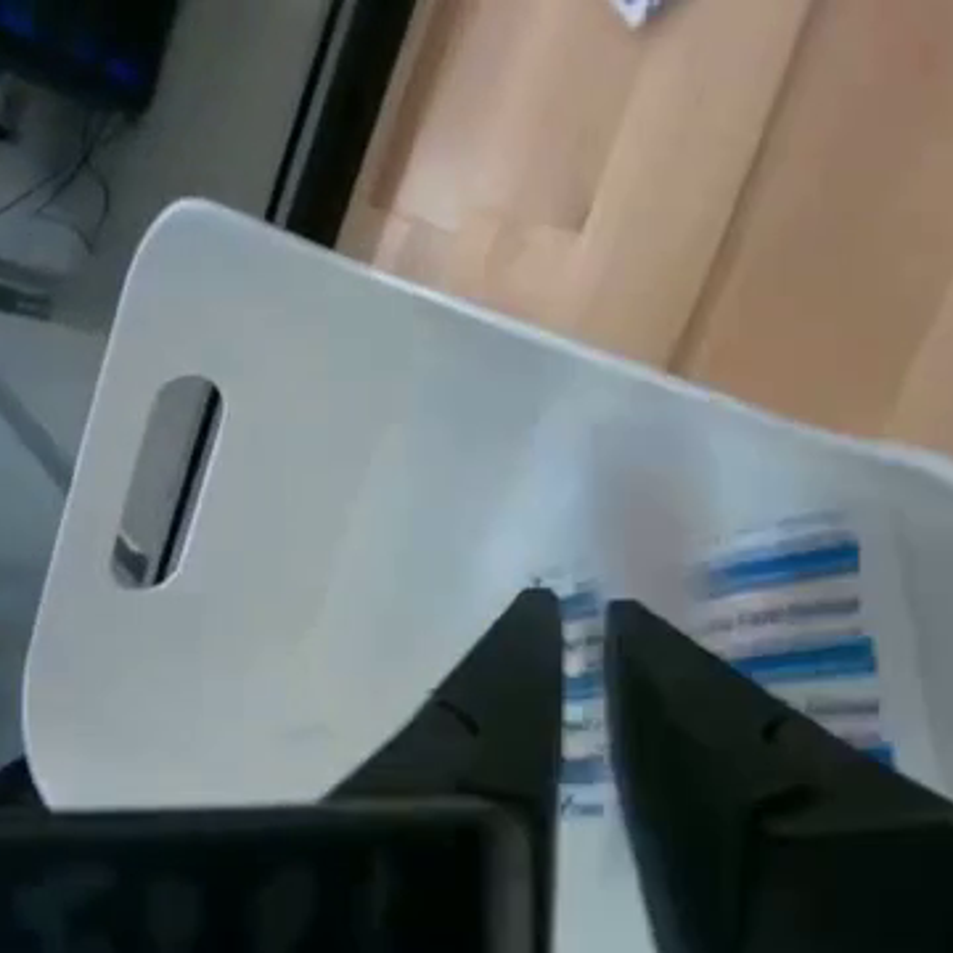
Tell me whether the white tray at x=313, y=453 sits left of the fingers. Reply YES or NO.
YES.
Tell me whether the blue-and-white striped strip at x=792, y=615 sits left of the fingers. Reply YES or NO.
NO.
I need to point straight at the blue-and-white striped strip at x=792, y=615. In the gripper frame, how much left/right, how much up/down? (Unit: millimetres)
45 mm to the right, then 24 mm down.
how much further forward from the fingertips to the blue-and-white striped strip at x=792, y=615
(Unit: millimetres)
49 mm.
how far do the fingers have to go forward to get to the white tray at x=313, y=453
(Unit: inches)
4.6 in.
